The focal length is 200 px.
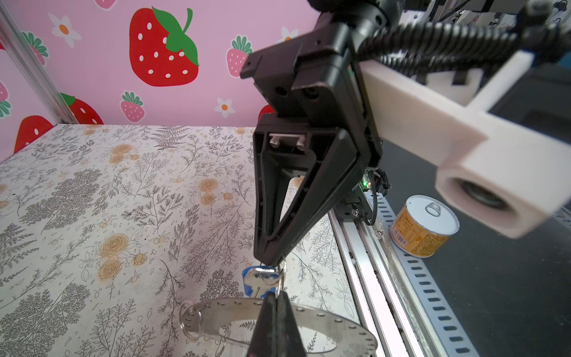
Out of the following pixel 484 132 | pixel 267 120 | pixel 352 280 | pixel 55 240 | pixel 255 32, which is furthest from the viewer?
pixel 255 32

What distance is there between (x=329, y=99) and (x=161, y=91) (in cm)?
65.3

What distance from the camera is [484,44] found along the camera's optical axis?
7.9cm

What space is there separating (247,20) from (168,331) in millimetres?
605

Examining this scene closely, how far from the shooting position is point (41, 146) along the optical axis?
0.490 m

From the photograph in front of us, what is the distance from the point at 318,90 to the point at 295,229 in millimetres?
66

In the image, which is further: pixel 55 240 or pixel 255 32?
pixel 255 32

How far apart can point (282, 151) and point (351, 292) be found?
0.856ft

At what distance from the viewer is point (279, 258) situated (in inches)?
4.59

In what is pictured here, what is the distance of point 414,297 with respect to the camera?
28.8 centimetres

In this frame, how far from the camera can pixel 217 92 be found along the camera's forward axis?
1.953 feet

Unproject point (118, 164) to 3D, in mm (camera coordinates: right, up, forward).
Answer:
(-365, 51, 460)

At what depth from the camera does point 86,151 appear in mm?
485

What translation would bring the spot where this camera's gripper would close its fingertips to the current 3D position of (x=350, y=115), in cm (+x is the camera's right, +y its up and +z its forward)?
(3.6, 8.3, 0.2)

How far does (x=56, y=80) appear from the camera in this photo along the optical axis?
551 mm

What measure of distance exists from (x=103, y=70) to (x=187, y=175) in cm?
39.6

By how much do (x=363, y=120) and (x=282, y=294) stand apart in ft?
0.302

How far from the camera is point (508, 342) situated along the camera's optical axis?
25.6 cm

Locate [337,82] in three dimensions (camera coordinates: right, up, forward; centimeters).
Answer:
(2.5, 4.1, 8.3)

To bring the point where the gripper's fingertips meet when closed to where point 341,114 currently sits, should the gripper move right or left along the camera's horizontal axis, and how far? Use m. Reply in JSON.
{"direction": "right", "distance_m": 0.030}

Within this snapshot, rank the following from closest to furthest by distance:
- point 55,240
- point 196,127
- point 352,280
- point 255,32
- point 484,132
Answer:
point 484,132 < point 352,280 < point 55,240 < point 255,32 < point 196,127

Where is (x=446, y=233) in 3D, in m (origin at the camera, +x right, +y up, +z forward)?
(0.248, -0.062, 0.290)

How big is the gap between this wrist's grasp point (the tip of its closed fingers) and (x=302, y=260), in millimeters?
238

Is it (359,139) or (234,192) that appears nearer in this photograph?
(359,139)

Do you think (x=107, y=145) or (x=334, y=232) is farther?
(x=107, y=145)

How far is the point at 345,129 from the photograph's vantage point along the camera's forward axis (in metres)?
0.101

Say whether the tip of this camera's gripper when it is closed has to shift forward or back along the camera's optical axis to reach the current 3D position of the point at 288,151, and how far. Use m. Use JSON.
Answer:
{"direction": "forward", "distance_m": 0.035}
